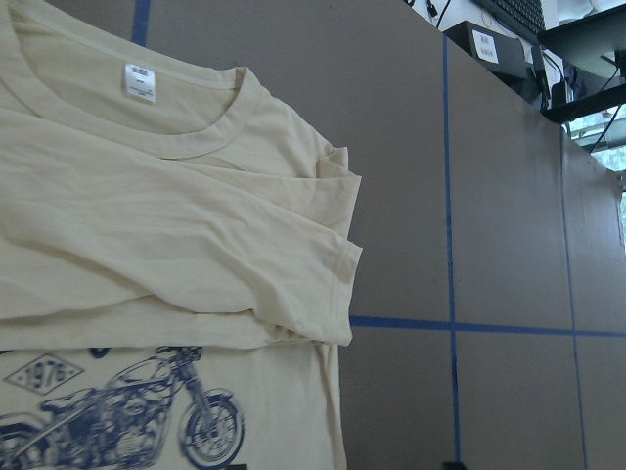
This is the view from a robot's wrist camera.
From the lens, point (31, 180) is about 0.26 m away.
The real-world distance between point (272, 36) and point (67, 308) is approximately 0.29 m.
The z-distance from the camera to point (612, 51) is 0.87 m.
